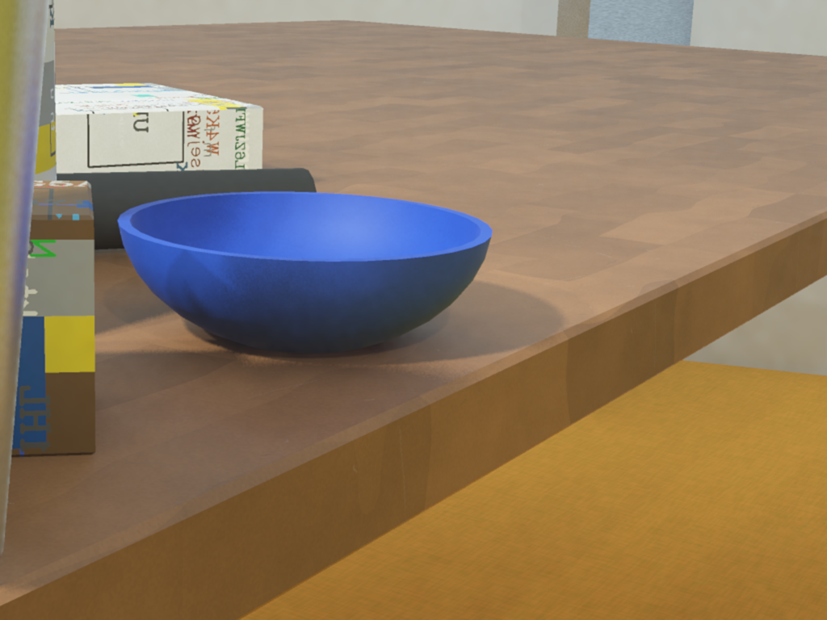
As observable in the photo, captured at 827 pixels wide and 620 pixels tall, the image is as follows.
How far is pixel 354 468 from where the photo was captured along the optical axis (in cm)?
31.7

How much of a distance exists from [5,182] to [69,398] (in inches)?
3.12

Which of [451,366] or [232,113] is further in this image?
[232,113]

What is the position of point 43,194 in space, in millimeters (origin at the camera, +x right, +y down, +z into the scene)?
(-76, -24, 301)

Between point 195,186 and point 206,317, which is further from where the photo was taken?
point 195,186

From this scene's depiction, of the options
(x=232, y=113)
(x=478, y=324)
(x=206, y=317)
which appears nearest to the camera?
(x=206, y=317)

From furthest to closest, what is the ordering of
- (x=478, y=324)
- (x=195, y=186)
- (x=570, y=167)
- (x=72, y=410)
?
(x=570, y=167) > (x=195, y=186) > (x=478, y=324) > (x=72, y=410)

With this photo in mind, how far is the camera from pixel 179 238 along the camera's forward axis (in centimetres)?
40.8

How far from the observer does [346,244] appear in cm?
42.7

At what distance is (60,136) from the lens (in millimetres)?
537

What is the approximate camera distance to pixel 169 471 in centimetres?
28.5

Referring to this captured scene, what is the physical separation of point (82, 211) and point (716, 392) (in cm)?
248.7

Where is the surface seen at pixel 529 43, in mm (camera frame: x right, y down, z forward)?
(135, -311, 1716)

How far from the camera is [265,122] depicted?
0.846 m

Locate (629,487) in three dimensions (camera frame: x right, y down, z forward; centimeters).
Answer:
(32.1, 26.3, 218.6)

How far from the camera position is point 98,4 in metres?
3.035

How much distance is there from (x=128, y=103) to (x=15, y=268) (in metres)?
0.359

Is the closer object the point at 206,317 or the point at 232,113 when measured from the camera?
the point at 206,317

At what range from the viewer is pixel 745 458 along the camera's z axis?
2.335 m

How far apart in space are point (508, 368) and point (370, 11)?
2.596 meters

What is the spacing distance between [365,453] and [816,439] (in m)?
2.241

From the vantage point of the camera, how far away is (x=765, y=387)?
107.77 inches
